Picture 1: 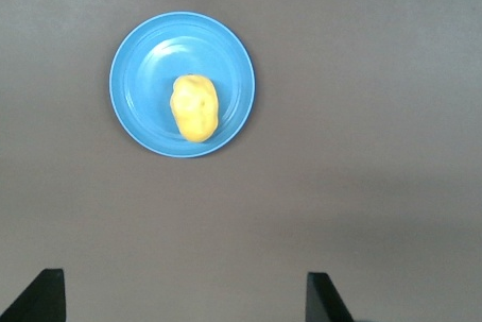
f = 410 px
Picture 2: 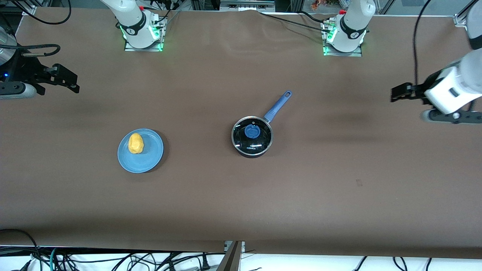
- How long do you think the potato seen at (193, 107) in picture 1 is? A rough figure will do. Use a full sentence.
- Tip to tip, the potato seen at (193, 107) in picture 1 measures about 9 cm.
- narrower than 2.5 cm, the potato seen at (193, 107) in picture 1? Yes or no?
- No.
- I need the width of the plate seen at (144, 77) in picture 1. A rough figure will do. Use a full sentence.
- The true width of the plate seen at (144, 77) in picture 1 is 20 cm.
